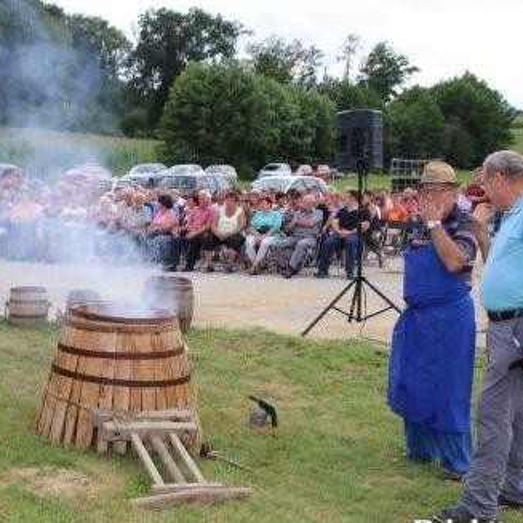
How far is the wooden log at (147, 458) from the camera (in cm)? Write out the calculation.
Endpoints: (134, 434), (158, 486)
True size ≈ 32.3 cm
Apparent size = √((158 - 134)² + (486 - 434)²) = 57 px
Focal length ≈ 930 px
Distance from the camera = focal length · true size / apparent size = 930 · 32.3 / 57 = 527.0 cm
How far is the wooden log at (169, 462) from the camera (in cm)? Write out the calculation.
Endpoints: (153, 436), (181, 483)
True size ≈ 30.6 cm
Apparent size = √((181 - 153)² + (483 - 436)²) = 55 px
Distance from the camera = focal length · true size / apparent size = 930 · 30.6 / 55 = 517.4 cm
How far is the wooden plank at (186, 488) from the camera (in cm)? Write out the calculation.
Endpoints: (150, 490), (222, 484)
True size ≈ 37.8 cm
Apparent size = √((222 - 150)² + (490 - 484)²) = 72 px
Distance from the camera = focal length · true size / apparent size = 930 · 37.8 / 72 = 488.2 cm
